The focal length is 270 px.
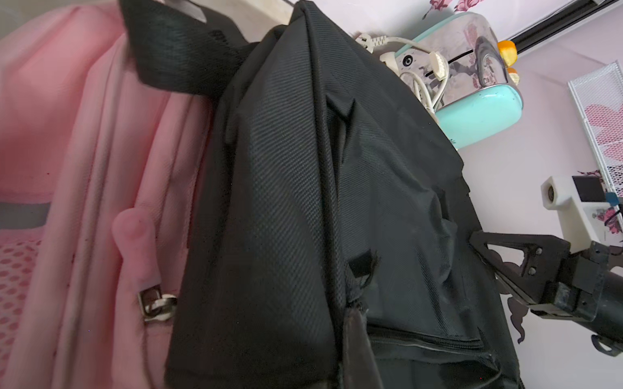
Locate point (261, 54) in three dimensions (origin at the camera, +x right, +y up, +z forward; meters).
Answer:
(-0.023, 0.061, 0.125)

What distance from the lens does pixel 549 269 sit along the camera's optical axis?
25.3 cm

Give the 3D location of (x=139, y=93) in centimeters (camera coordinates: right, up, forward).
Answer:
(-7.1, 4.0, 11.6)

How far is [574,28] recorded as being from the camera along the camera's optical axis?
1.764ft

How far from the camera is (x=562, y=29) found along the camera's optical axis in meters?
0.533

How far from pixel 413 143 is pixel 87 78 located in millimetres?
236

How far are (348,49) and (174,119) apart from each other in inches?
4.87

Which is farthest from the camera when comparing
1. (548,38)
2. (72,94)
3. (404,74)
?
(548,38)

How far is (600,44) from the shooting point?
521 millimetres

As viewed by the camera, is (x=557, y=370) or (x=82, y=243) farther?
(x=557, y=370)

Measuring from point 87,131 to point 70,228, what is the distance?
0.033 m

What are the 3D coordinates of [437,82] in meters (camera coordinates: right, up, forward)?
(0.216, 0.179, 0.437)

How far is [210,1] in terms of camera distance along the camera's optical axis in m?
0.262

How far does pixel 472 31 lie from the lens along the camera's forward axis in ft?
1.413

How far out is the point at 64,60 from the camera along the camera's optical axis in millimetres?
112

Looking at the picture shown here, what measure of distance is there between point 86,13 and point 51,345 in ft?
0.394

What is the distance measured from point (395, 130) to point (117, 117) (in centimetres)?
19.6

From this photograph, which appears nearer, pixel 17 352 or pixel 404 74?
pixel 17 352

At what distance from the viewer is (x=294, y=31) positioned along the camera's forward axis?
13.0 cm

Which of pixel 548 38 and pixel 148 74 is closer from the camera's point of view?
pixel 148 74

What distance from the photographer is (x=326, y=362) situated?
0.073m

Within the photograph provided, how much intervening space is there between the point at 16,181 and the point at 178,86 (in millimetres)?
63

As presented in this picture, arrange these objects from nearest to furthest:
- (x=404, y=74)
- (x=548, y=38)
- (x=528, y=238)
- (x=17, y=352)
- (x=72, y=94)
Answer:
(x=17, y=352) < (x=72, y=94) < (x=528, y=238) < (x=404, y=74) < (x=548, y=38)
